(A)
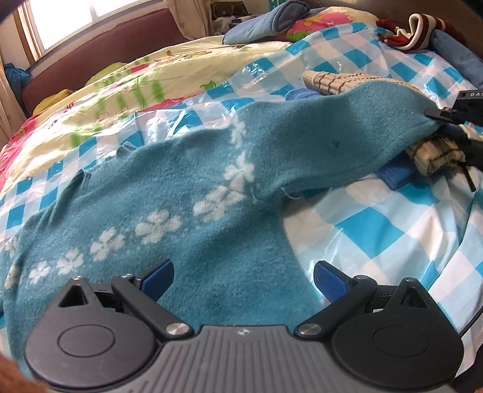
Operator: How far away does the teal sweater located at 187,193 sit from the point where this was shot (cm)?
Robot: 26 centimeters
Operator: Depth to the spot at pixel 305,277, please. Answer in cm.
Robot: 18 centimeters
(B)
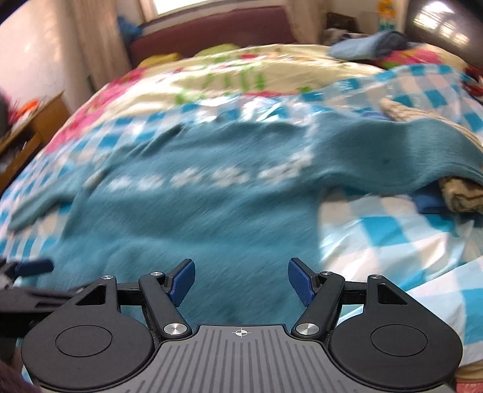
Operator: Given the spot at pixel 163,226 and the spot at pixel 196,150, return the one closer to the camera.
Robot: the spot at pixel 163,226
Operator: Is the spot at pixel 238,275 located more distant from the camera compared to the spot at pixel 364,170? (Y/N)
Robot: N
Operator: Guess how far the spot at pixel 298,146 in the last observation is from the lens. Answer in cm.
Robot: 34 centimeters
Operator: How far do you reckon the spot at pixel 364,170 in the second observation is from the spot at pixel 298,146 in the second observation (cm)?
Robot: 11 centimeters
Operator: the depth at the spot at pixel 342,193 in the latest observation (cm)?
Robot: 30 centimeters
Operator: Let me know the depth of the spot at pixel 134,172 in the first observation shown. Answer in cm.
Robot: 29 centimeters
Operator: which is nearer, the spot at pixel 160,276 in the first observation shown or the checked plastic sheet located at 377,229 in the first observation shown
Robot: the spot at pixel 160,276 in the first observation shown
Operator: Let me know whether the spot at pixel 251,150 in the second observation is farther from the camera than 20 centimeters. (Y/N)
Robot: Y
